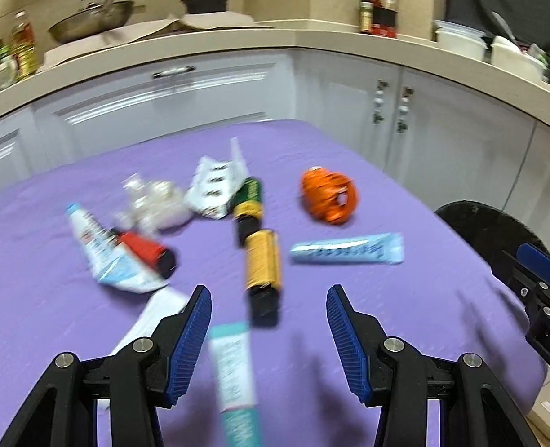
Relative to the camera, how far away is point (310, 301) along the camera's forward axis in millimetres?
184

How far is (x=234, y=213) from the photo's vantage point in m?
0.237

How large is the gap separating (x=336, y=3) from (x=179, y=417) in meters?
1.226

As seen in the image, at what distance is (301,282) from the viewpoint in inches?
7.73

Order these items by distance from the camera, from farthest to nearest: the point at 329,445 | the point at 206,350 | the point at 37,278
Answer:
1. the point at 37,278
2. the point at 206,350
3. the point at 329,445

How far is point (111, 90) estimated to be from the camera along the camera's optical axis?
1.830 ft

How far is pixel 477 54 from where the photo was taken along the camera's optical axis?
0.576 metres

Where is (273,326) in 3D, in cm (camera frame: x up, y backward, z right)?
(-6.5, -16.8, -0.1)

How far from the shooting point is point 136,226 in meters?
0.225

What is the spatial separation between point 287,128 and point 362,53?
378 mm

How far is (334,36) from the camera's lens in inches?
24.68

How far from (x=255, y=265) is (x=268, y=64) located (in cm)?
79.4

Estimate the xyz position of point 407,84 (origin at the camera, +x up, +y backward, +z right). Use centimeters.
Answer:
(32.9, -54.4, 31.6)

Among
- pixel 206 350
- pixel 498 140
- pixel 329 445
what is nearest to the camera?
pixel 329 445

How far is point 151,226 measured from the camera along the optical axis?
223 mm

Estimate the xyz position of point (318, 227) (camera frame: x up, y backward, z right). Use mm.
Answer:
(-3, -241, 38)

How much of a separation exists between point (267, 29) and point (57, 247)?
79.3 centimetres

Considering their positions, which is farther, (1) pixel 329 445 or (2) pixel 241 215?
(2) pixel 241 215

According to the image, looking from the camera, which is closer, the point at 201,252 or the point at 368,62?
the point at 201,252

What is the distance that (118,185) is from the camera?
0.993ft

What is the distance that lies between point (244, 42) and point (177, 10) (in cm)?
59.8

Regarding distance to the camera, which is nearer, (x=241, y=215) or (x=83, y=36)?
(x=241, y=215)

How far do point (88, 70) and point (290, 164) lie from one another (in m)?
0.577
